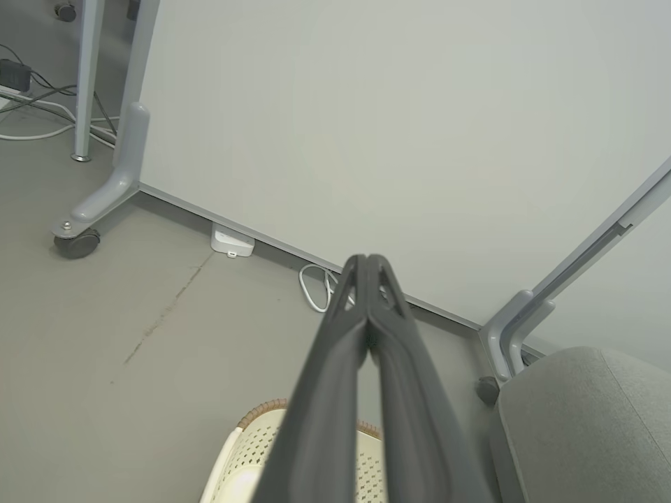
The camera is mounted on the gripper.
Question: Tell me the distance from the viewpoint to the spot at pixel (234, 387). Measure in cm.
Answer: 60.1 centimeters

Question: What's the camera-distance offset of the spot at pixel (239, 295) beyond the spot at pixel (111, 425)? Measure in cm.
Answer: 25.7 centimeters

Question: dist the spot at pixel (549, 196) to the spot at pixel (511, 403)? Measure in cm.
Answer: 43.0 centimeters

